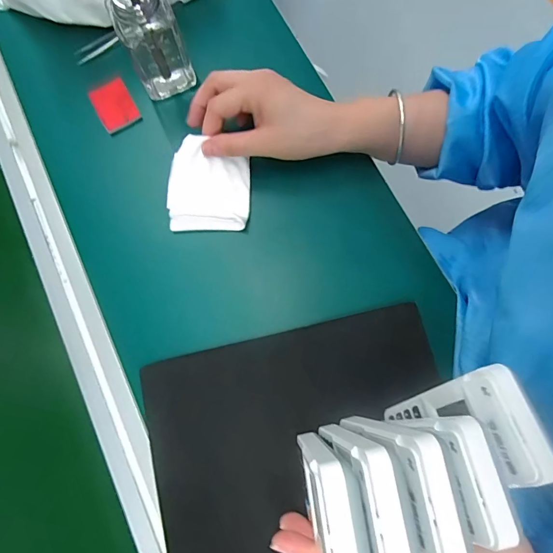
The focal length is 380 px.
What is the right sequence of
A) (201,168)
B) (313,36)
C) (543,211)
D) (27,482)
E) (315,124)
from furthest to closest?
1. (313,36)
2. (27,482)
3. (201,168)
4. (315,124)
5. (543,211)

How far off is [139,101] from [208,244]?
169 mm

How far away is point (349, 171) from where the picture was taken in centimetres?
37.1

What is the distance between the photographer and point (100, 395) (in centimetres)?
33.8

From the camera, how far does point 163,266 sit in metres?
0.369

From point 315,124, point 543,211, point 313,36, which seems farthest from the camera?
point 313,36

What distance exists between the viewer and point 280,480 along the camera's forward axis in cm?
30.1

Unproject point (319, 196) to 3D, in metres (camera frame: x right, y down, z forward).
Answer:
(0.043, -0.079, 0.379)

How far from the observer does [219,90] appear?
13.32 inches

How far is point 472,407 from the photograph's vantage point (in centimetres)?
22.4

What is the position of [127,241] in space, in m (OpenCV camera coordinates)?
(-0.146, -0.034, 0.373)

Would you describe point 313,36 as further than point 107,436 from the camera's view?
Yes

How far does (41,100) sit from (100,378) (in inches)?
11.47

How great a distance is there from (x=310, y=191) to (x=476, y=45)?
1882 mm

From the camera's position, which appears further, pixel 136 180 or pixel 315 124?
pixel 136 180

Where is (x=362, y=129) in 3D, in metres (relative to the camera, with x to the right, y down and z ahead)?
(0.075, -0.129, 0.332)

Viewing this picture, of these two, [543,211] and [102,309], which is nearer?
[543,211]

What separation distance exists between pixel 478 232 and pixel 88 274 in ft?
1.335

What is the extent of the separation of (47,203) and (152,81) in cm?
16.1

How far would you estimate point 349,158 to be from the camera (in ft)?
1.209

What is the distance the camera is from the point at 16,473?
55.8 cm

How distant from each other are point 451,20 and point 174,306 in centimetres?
192.2

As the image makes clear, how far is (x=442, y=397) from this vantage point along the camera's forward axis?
247 mm
